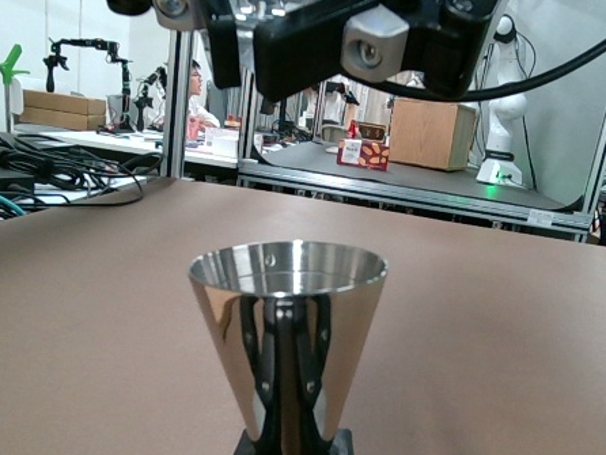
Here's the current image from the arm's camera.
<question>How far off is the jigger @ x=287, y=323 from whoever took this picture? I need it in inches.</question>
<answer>4.2 in or so.</answer>
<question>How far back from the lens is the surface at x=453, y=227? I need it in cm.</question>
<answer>Approximately 111.7 cm.</answer>
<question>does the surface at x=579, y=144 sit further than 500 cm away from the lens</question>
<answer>no</answer>
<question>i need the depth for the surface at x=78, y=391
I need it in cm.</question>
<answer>It's 32.3 cm away.</answer>
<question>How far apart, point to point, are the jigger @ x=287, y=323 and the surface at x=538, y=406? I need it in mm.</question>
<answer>Estimated: 342 mm.</answer>
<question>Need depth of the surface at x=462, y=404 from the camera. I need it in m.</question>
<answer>Estimated at 0.366 m.</answer>
